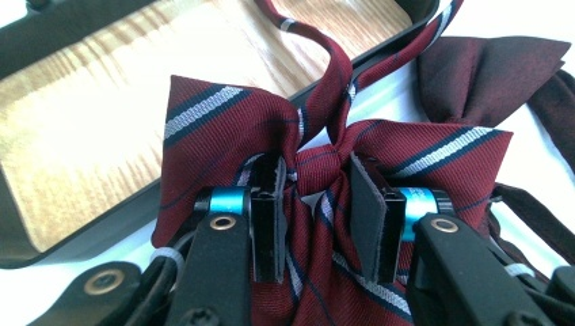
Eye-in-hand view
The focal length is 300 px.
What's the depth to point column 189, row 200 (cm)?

8.6 centimetres

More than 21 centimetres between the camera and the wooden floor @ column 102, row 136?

no

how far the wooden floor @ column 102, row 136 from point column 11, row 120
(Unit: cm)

4.4 centimetres

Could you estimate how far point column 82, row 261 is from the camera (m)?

0.122 metres

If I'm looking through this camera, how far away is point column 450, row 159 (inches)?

3.1 inches

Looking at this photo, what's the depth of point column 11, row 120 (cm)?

13.2 centimetres

